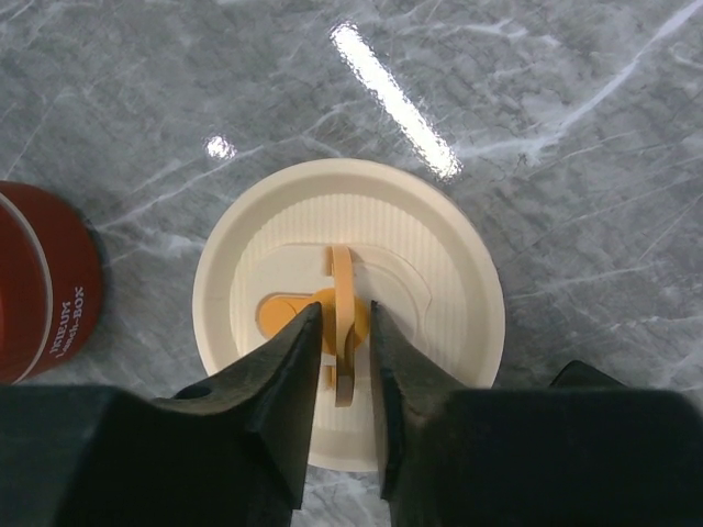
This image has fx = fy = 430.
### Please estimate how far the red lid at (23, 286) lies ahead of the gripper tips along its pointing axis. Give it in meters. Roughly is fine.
0.04 meters

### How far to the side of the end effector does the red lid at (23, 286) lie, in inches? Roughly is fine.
Left: 6 inches

